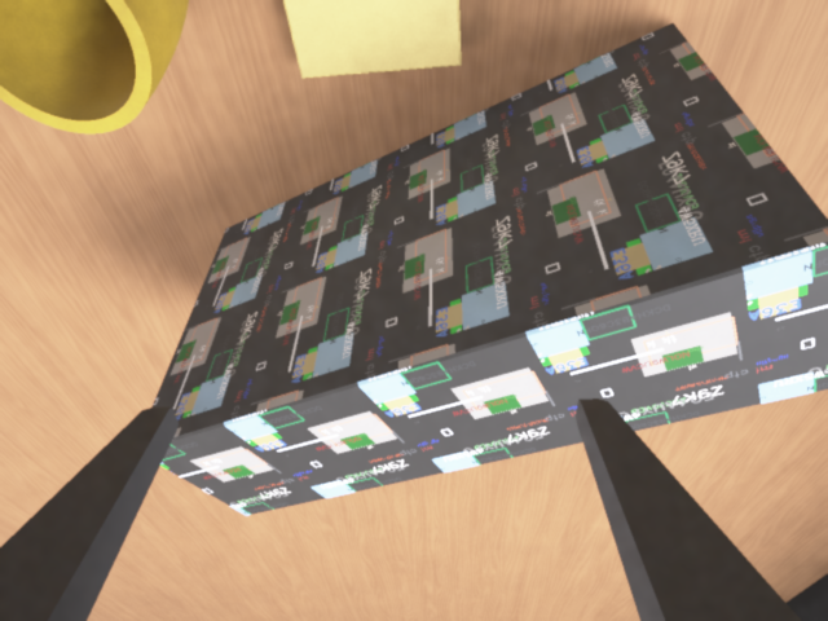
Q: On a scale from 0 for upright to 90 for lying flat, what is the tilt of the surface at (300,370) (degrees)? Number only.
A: 0
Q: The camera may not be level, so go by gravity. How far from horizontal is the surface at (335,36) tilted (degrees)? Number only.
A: 0
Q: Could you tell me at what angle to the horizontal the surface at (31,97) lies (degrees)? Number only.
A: 87
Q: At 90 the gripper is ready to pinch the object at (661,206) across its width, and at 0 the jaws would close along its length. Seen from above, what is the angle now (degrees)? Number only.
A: 26
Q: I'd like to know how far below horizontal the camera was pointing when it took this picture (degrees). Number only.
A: 43
